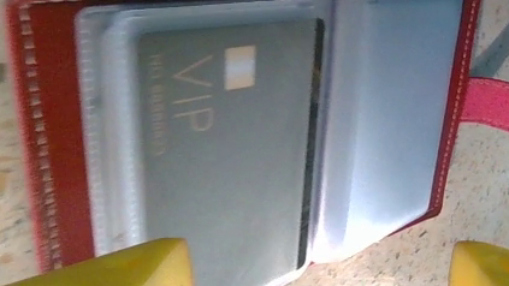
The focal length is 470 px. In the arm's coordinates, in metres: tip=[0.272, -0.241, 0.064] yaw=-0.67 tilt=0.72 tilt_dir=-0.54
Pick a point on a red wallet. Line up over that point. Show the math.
Red wallet: at (36, 130)
Going straight down, the gripper lands at: (212, 175)
Gap right in the picture ≈ -0.036 m
Gap up in the picture ≈ 0.023 m
Picture right, in the arm's axes = (cos(yaw), sin(yaw)) = (cos(-0.67), sin(-0.67)) = (0.784, -0.621)
Picture up, in the arm's axes = (-sin(yaw), cos(yaw)) = (0.621, 0.784)
Move = gap right × picture right + gap up × picture up = -0.036 × (0.784, -0.621) + 0.023 × (0.621, 0.784) = (-0.014, 0.040) m
New position = tip + move = (0.272, -0.241) + (-0.014, 0.040) = (0.258, -0.201) m
Distance to move = √((-0.014)² + 0.040²) = 0.042 m
Lined up before moving (within 0.02 m)? 0.042 ≥ 0.02, so no
